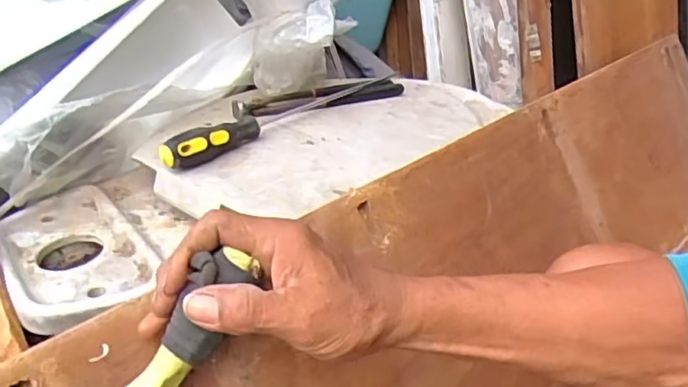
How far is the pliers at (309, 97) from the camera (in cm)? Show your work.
Opposite edges: (232, 112), (402, 84)
Physical size across the view ≈ 20.5 cm
Apparent size = √((402 - 232)² + (112 - 84)²) = 172 px
Focal length ≈ 590 px
Depth = focal length · physical size / apparent size = 590 · 20.5 / 172 = 70.3 cm
